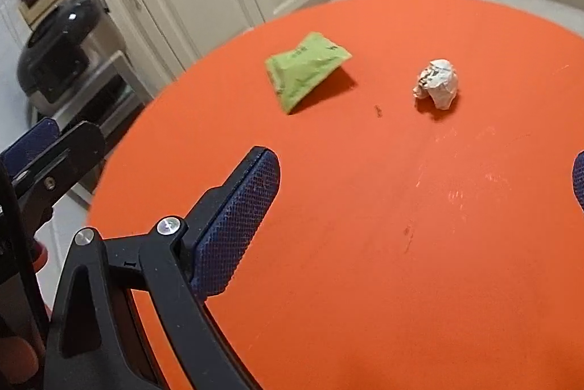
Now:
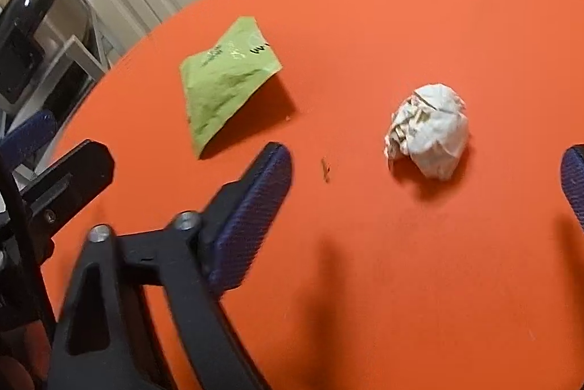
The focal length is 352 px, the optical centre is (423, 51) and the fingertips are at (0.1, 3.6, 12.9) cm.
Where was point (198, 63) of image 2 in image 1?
[285, 57]
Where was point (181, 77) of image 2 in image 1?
[268, 68]
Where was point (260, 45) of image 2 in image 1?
[333, 46]
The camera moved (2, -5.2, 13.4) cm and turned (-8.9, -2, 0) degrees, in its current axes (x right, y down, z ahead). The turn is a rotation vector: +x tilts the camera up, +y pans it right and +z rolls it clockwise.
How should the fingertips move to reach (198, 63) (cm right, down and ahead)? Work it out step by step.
Same point in image 1: (285, 57)
Lens distortion: too large to triangulate
Estimated depth ~ 18.8 cm
Right of the camera ~ -14.1 cm
Down from the camera ~ 0.7 cm
Offset = (right, down, depth) - fingertips = (-14.1, 0.7, 18.8) - (0.1, 3.6, 12.9) = (-14.2, -2.9, 5.9) cm
If I closed now, would that point be between the fingertips? no
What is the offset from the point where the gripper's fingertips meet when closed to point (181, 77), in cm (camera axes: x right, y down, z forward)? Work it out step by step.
Same point in image 1: (268, 68)
Lens distortion: too large to triangulate
Estimated depth ~ 20.7 cm
Right of the camera ~ -17.2 cm
Down from the camera ~ 1.9 cm
Offset = (right, down, depth) - fingertips = (-17.2, 1.9, 20.7) - (0.1, 3.6, 12.9) = (-17.3, -1.7, 7.8) cm
If I closed now, would that point be between the fingertips? no
